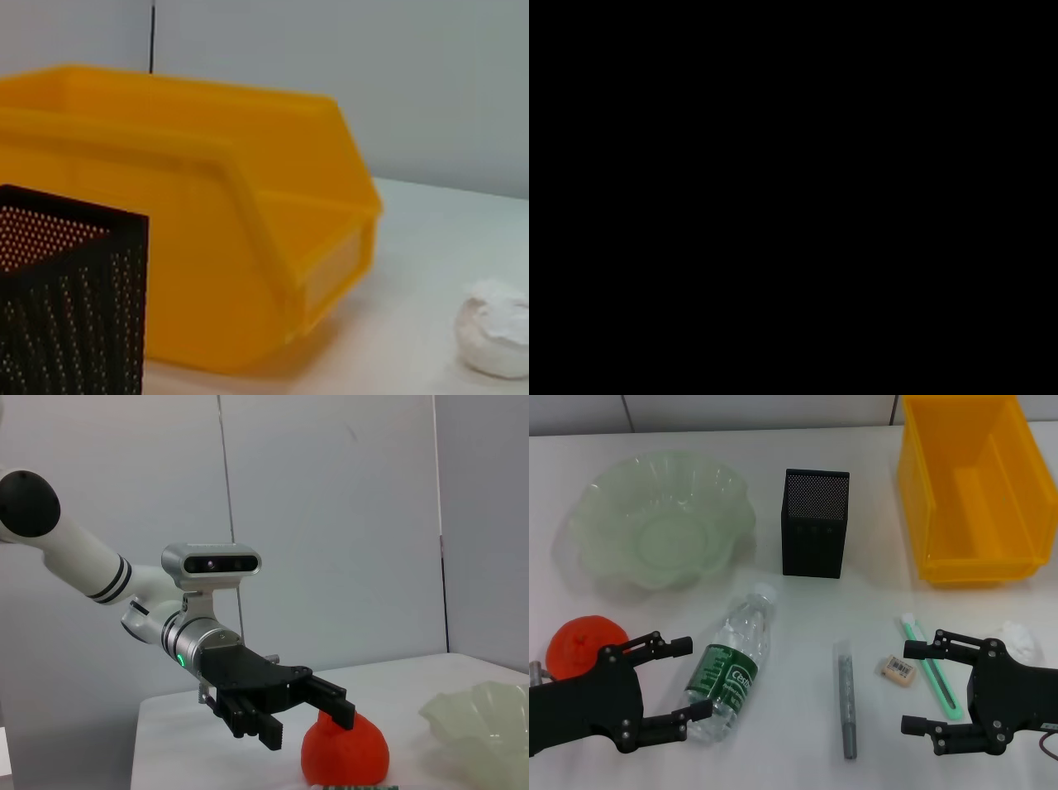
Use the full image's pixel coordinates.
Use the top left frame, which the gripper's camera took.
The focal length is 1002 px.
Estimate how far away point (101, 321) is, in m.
0.351
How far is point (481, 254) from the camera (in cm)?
69.4
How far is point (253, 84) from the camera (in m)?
0.926
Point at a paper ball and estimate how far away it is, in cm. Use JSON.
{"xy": [501, 328], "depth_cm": 51.5}
